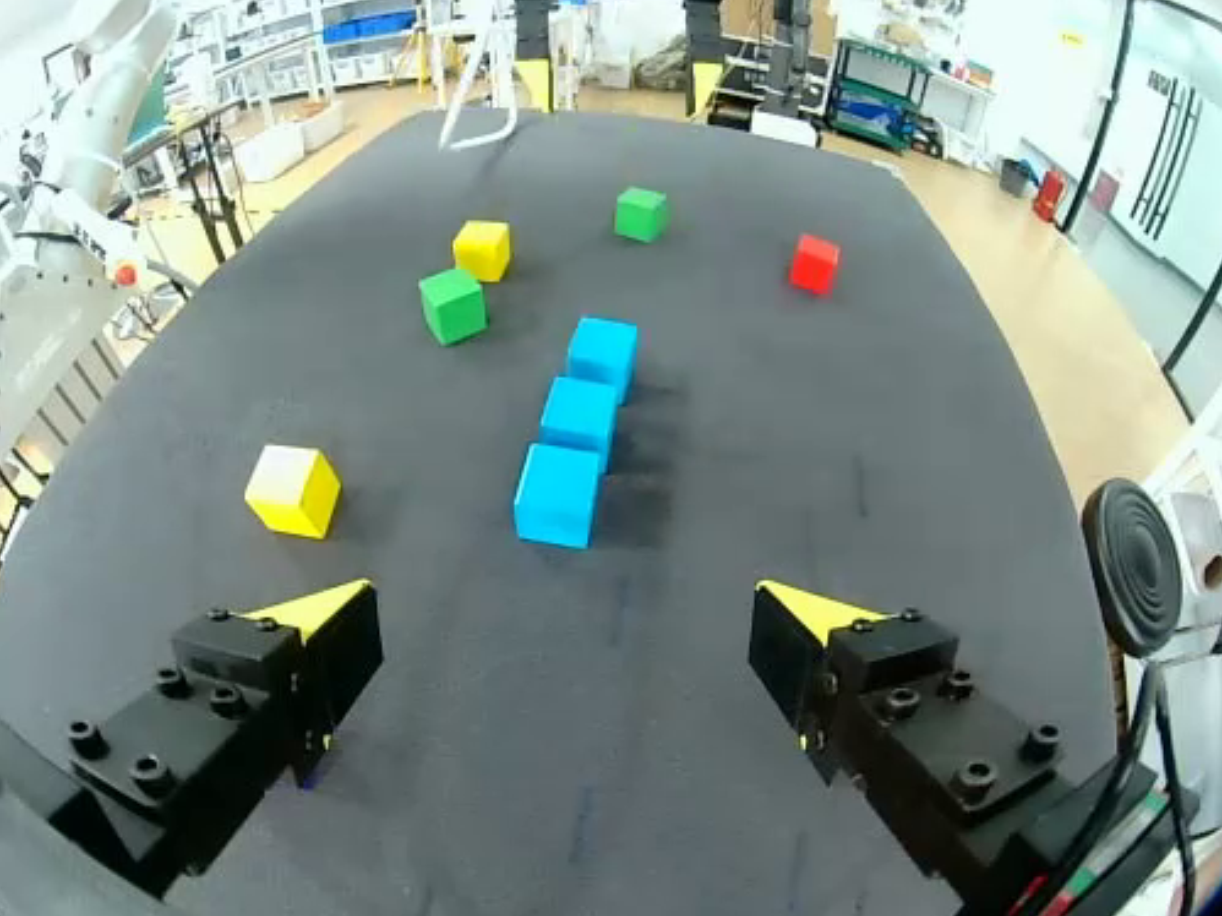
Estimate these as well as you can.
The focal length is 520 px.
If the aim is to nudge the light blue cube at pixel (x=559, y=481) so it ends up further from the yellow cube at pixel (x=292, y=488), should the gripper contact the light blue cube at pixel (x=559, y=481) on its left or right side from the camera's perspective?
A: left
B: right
A
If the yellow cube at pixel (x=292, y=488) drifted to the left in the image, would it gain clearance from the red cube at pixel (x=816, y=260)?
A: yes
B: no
A
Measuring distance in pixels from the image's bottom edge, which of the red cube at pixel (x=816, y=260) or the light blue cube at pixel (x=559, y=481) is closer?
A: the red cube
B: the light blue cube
B
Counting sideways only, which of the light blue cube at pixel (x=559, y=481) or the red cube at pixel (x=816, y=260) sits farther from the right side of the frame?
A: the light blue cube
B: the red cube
A
